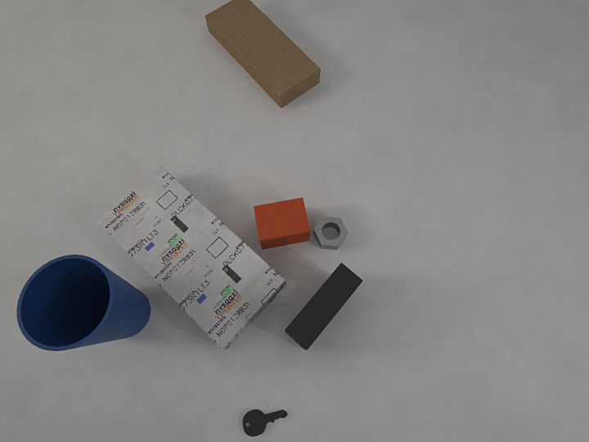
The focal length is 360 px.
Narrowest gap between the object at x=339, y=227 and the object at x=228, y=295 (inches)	2
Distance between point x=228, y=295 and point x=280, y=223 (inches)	3
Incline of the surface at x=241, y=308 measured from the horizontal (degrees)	0
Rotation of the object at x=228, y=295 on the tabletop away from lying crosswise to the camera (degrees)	42
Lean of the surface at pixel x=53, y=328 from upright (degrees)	6
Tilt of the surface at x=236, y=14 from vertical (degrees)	90
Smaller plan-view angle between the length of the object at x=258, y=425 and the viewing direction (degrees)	75
